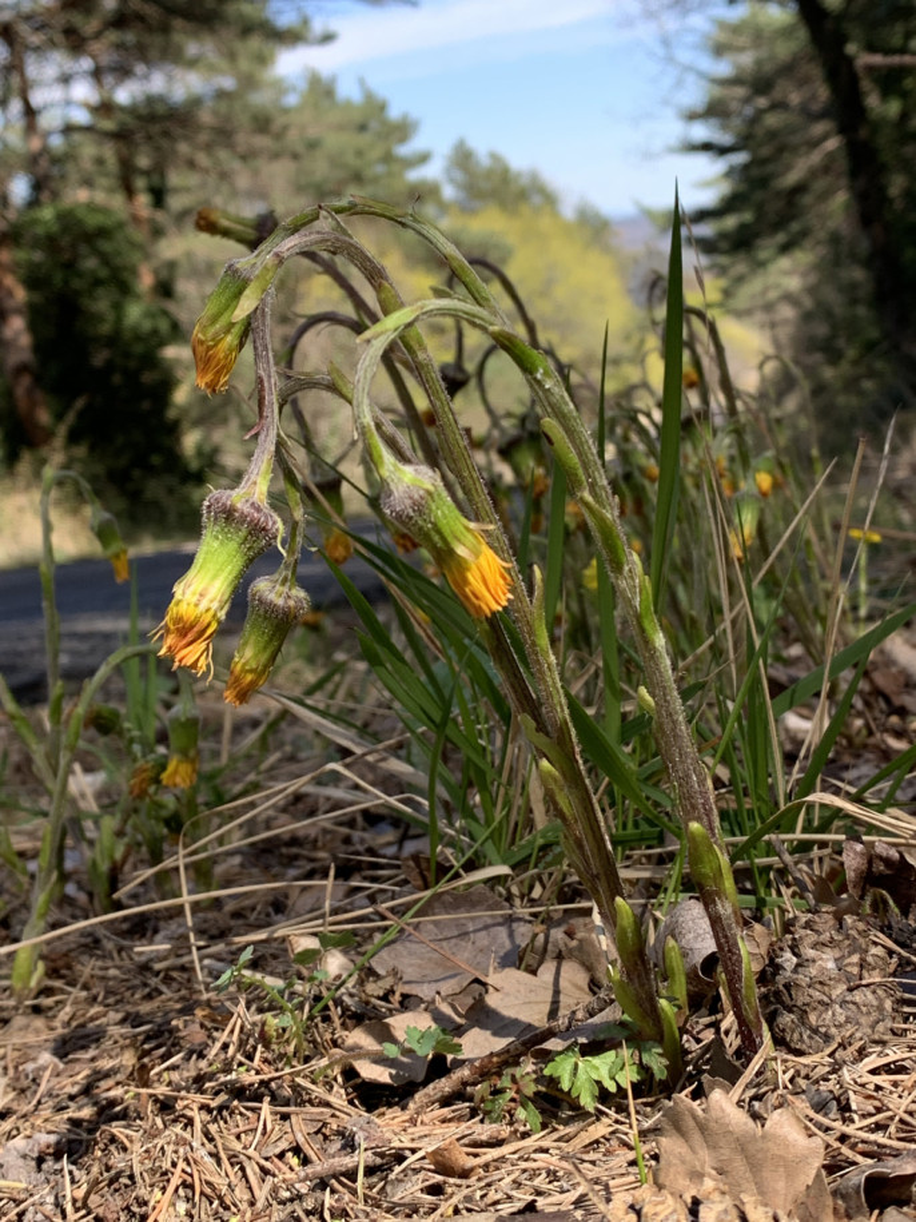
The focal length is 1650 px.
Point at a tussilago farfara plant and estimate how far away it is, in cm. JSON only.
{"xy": [460, 566], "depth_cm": 21.3}
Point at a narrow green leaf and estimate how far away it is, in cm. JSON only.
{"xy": [670, 417], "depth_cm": 26.3}
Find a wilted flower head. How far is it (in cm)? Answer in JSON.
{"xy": [215, 576], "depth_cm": 22.5}
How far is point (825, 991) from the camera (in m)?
0.246
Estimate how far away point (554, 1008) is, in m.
0.264
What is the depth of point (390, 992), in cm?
28.4
